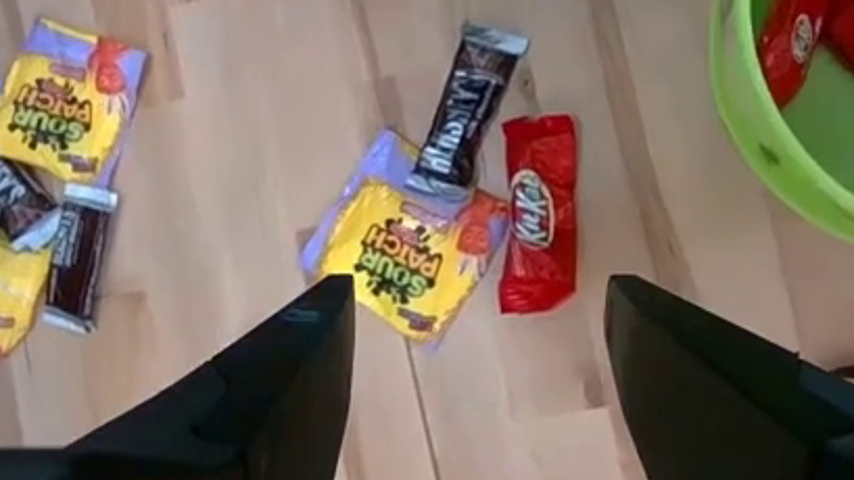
Operator: Knock the yellow packet at pixel (63,109) into the red candy bar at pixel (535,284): which way does the red candy bar go on camera, left or right?
Robot: right
Operator: Should a gripper that must stay clear of the red candy bar avoid moving right from the yellow packet at pixel (63,109), as seen by the camera?
Robot: yes
Operator: If the photo is rotated 90 degrees clockwise, which ends up farther right: the yellow packet at pixel (63,109) or the red candy bar?
Robot: the yellow packet
